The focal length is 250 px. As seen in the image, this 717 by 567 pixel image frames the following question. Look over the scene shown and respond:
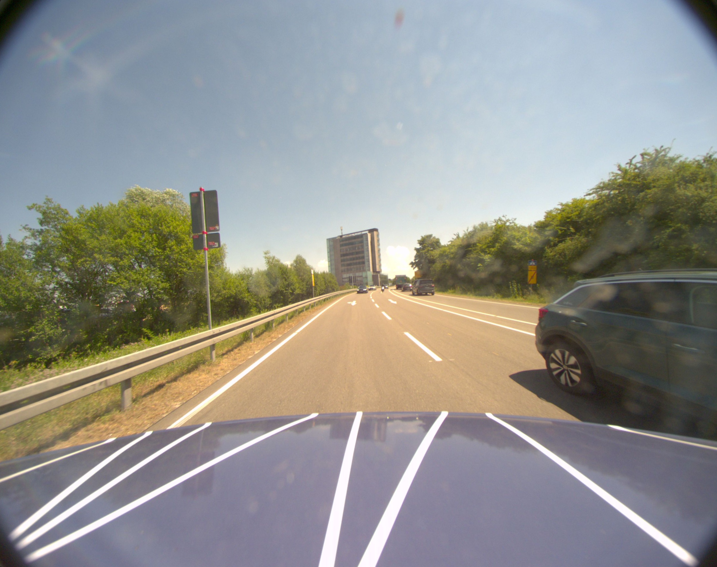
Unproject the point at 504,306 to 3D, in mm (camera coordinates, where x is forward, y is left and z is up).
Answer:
(4843, -2786, -380)

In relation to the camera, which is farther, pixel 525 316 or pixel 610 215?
pixel 610 215

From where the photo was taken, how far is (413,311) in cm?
1451

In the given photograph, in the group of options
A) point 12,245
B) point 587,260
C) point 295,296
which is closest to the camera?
point 12,245

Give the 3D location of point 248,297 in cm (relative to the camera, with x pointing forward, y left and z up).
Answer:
(2860, 1263, -128)

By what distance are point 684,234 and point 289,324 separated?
57.1 feet

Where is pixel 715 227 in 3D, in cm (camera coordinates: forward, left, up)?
(1004, -1417, 234)

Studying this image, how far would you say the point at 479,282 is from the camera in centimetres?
2936

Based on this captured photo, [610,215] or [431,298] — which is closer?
[610,215]

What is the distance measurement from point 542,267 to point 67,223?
1163 inches

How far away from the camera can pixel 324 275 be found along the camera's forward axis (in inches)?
2668

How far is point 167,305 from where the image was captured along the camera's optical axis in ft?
59.7

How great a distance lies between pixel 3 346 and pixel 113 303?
4.52 metres

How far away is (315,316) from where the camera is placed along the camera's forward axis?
13.9 meters

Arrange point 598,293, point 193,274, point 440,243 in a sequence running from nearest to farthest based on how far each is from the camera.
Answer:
point 598,293 → point 193,274 → point 440,243

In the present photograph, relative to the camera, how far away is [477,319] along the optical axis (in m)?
10.6

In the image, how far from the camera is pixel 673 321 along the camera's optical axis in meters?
3.23

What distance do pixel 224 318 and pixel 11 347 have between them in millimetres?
15893

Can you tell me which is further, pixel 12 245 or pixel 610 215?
pixel 610 215

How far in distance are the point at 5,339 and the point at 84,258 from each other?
15.5 feet

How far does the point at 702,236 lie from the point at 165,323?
96.9 ft

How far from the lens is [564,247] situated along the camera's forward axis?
661 inches

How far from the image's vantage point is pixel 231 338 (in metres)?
6.03
